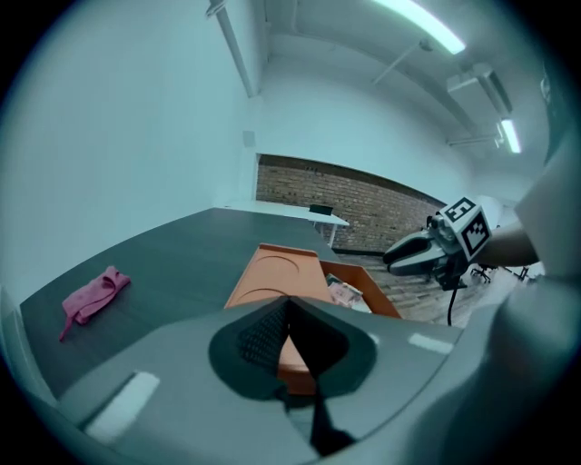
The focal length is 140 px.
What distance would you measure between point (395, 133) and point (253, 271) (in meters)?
2.62

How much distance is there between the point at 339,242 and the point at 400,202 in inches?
52.38

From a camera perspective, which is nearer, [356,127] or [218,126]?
[218,126]

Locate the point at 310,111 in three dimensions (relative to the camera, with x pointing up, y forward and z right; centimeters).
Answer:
(155.3, 141.2, 31.5)

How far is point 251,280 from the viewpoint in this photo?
0.19 meters

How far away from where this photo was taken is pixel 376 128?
146.9cm

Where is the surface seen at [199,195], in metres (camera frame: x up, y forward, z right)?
(0.243, 0.813, -0.581)

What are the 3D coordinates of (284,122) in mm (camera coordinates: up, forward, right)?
(1384, 1456, -22)

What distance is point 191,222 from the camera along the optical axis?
61.8 cm

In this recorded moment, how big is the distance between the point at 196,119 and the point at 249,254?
832 mm

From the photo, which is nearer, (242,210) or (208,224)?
(208,224)

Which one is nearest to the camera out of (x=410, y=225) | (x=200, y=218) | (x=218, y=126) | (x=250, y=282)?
(x=250, y=282)

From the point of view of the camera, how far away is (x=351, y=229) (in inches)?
82.01

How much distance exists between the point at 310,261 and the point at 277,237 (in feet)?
1.05

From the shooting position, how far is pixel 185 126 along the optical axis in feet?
1.67

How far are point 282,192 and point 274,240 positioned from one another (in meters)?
1.46

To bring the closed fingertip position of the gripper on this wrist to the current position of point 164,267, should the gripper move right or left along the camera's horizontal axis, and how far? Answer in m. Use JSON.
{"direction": "left", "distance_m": 0.306}

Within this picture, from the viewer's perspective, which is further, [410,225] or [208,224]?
[410,225]

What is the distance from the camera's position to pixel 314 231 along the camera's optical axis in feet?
2.45

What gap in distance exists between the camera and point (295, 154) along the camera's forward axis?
5.261 feet

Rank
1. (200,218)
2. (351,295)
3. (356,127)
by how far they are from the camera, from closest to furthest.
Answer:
(351,295)
(200,218)
(356,127)

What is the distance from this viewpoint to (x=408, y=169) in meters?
1.65

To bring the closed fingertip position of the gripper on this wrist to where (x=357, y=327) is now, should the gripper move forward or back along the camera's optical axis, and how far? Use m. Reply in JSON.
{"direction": "back", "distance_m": 0.061}

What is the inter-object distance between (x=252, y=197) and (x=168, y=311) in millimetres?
1723

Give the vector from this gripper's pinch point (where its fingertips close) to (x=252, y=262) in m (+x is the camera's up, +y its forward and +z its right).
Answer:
(-0.001, 0.123, -0.067)

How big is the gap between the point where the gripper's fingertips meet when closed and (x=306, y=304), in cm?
2.0

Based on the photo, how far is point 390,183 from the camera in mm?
1855
